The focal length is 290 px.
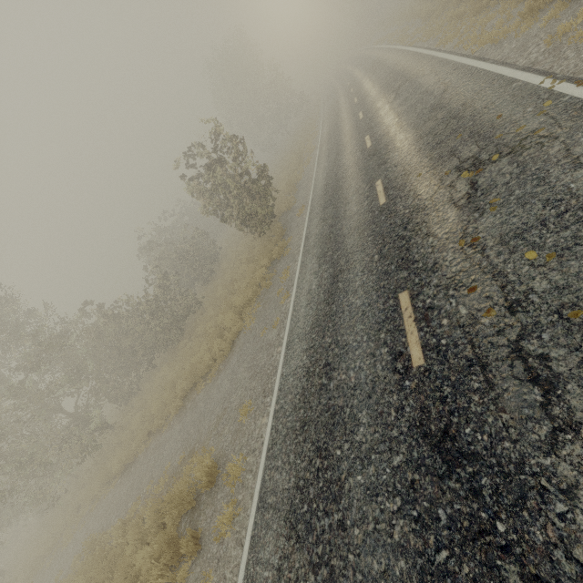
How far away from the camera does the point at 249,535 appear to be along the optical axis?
192 inches

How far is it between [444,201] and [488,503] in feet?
16.2

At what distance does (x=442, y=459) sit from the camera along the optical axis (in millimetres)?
3146

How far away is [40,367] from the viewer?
1469 cm

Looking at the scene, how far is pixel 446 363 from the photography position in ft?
12.3

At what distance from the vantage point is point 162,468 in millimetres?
10430

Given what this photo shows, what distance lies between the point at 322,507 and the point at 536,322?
3551 millimetres

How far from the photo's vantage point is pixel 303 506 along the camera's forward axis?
426cm

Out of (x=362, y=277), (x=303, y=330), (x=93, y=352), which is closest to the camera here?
(x=362, y=277)

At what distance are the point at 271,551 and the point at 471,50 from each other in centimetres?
1407

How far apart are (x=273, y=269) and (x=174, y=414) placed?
7.70 m

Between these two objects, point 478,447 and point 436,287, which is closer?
point 478,447

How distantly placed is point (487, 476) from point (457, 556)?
2.40 feet

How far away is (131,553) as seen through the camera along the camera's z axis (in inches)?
324

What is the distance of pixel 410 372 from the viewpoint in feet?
13.4

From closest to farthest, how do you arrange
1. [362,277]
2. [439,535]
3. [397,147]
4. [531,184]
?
[439,535], [531,184], [362,277], [397,147]

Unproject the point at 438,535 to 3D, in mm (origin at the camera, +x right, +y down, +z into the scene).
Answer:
(1415, 2343, 2803)

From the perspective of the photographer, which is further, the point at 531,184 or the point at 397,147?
the point at 397,147

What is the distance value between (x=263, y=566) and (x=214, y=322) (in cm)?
1200

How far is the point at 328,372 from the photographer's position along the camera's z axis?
5543mm

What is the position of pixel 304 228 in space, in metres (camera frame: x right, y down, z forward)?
(0.56, -2.68, 12.35)

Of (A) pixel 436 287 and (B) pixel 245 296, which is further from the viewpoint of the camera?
(B) pixel 245 296

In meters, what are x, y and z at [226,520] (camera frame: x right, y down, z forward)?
(-1.24, 4.38, 5.57)
